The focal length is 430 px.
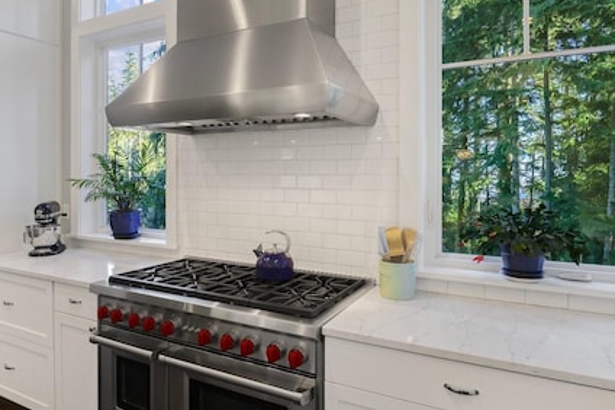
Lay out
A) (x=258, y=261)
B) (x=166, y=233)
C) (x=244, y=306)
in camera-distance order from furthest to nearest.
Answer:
(x=166, y=233) > (x=258, y=261) > (x=244, y=306)

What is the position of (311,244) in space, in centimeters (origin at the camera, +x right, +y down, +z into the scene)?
(1, 21, 239)

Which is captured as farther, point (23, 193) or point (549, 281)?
point (23, 193)

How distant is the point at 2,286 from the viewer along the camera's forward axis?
8.60 feet

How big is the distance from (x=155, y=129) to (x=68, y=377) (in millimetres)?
1433

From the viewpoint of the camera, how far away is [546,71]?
203 centimetres

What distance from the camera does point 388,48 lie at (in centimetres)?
213

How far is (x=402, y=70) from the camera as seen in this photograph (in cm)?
208

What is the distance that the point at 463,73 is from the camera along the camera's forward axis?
218 centimetres

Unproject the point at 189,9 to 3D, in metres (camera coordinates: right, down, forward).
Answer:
(-0.64, -1.06, 2.22)

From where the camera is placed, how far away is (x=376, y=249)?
7.34 ft

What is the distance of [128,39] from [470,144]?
252 cm

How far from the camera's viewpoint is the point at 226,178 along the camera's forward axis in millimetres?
2593

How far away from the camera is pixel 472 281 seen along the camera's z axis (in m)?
2.03

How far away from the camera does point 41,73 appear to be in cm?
313

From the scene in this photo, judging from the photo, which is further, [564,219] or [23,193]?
[23,193]

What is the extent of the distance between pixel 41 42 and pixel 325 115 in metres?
2.59

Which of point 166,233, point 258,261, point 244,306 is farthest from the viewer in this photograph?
point 166,233

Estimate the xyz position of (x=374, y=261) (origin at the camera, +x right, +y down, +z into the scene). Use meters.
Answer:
(0.33, 0.28, 2.25)

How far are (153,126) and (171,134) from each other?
0.52m

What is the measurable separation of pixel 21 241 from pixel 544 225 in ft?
11.0

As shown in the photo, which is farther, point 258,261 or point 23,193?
point 23,193

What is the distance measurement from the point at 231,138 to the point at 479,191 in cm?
139
